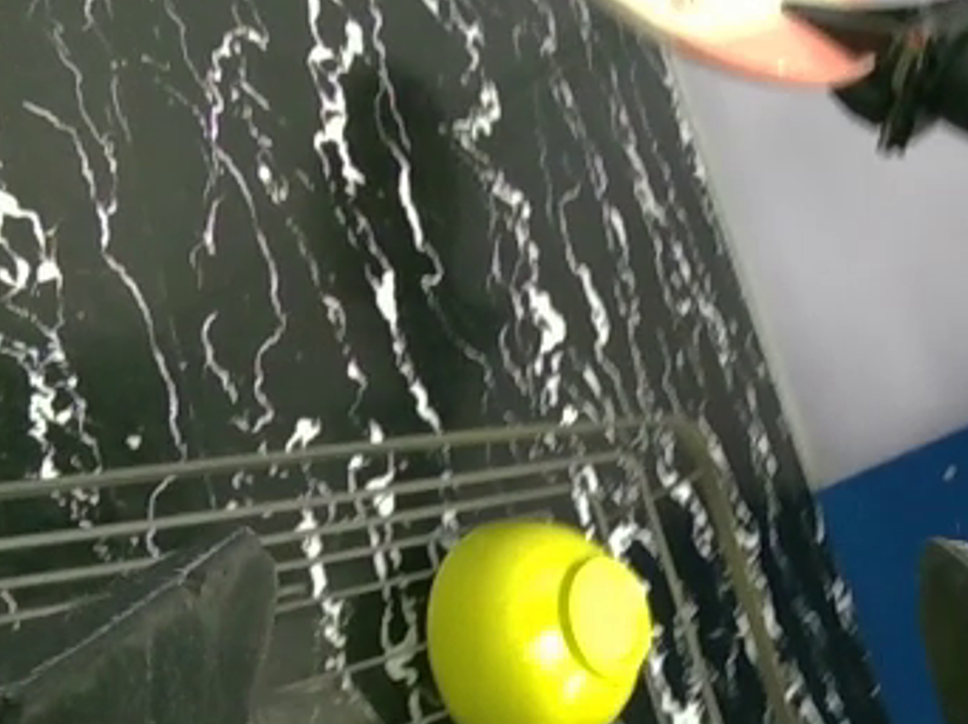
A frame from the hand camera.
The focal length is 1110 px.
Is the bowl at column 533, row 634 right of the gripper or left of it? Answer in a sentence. Relative to my fingers, the bowl is on my left.
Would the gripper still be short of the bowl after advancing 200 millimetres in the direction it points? No.
